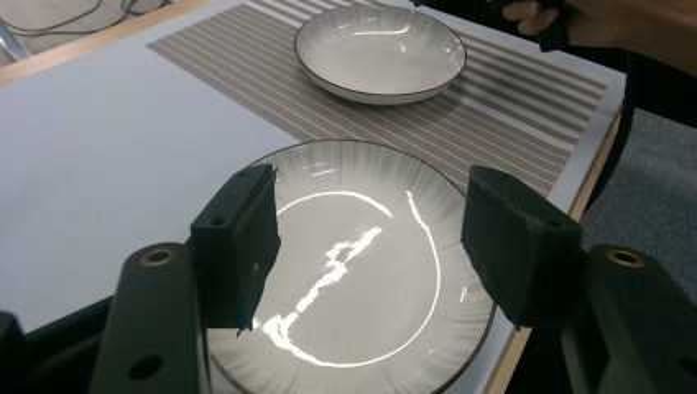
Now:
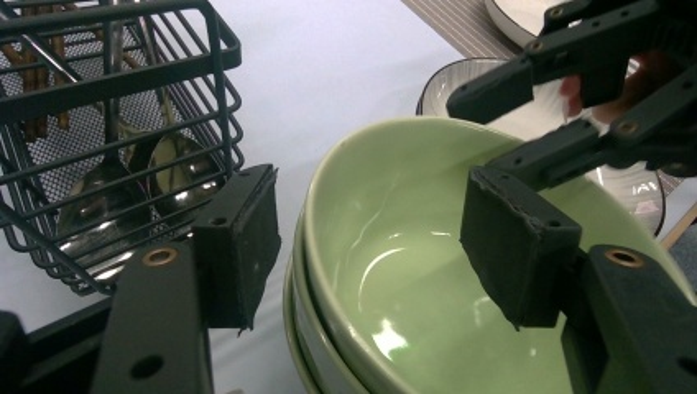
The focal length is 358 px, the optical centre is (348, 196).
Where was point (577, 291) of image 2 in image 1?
on the gripper
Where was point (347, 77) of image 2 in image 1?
[142, 217]
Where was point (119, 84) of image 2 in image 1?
moved
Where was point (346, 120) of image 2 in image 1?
hidden
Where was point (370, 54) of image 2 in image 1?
[173, 174]
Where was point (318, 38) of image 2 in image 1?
[108, 176]
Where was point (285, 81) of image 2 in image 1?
[60, 253]
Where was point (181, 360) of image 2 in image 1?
on the gripper
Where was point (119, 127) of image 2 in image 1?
out of view
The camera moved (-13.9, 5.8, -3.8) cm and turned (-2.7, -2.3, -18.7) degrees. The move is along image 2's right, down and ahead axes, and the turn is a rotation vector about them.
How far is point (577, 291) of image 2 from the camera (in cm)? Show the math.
In image 1: it moves with the camera, so can't triangulate
Estimated depth ≈ 6.5 cm
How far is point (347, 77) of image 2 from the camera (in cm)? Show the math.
In image 1: (142, 217)
Lens distortion: small
With the camera's turn undone = (142, 217) rotated by (2.7, 2.3, 18.7) degrees = (167, 137)
Parallax in x = 167 − 347 = -180 px
Pixels from centre = 167 − 348 = -181 px
Depth = (focal length × move right − pixels from centre × move ahead) ÷ parallax = (358 × (-13.9) − (-181) × (-3.8)) ÷ (-180) = (-4976.2 − 687.8) ÷ (-180) = -5664 ÷ (-180) = 31.5 cm
